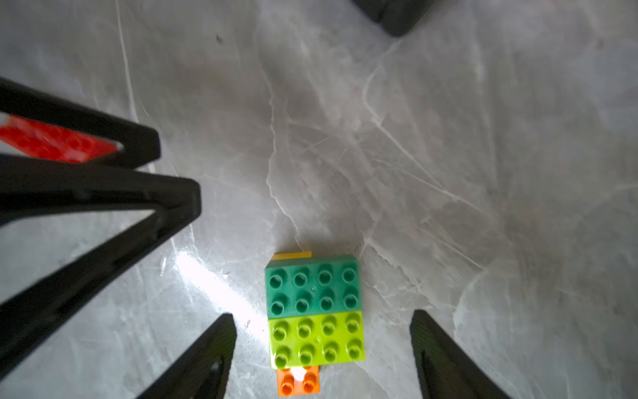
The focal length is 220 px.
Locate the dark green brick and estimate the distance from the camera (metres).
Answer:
(312,288), 0.151 metres

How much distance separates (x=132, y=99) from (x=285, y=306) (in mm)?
198

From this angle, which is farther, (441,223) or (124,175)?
(441,223)

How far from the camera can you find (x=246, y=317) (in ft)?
0.614

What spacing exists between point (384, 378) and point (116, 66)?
33.1 cm

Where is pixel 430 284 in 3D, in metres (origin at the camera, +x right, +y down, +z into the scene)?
(0.097, 0.069, 0.192)

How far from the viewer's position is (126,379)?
18.4cm

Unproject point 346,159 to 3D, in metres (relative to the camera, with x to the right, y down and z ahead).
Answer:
(0.025, -0.031, 0.191)

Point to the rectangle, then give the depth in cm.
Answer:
(316, 311), 15.0 cm

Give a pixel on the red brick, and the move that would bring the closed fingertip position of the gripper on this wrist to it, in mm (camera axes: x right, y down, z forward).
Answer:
(52, 145), offset (-195, -87, 69)

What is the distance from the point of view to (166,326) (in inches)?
7.28

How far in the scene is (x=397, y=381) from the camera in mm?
191

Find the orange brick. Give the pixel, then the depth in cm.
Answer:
(298, 381), 16.4 cm

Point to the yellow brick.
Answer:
[291,256]

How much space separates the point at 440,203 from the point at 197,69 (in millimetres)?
231

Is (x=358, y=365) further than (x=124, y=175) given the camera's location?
Yes

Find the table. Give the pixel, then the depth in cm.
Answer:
(449,173), 19.3 cm

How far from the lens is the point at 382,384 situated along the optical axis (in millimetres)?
190

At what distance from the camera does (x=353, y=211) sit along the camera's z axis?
7.50 inches

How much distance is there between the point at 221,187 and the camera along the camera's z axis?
0.614ft

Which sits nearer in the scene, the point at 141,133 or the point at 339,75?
the point at 141,133

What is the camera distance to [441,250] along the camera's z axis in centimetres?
19.3

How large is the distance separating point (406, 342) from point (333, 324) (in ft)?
0.287
